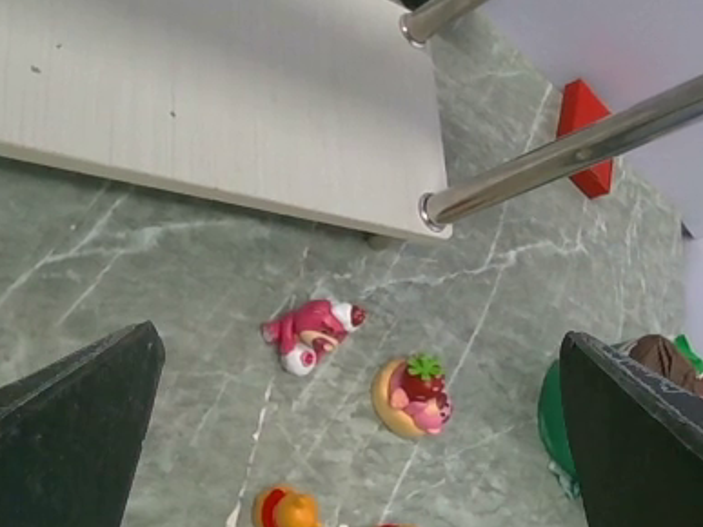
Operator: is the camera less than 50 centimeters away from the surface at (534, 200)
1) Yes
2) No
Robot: 2) No
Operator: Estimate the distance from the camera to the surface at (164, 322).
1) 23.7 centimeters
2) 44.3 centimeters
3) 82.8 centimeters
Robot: 2) 44.3 centimeters
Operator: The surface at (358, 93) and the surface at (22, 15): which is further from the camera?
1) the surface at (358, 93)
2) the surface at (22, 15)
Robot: 1) the surface at (358, 93)
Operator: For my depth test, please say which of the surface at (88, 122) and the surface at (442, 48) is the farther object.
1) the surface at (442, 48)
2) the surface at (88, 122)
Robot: 1) the surface at (442, 48)
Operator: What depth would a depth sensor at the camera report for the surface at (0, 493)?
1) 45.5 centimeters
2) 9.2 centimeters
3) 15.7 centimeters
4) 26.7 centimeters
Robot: 2) 9.2 centimeters
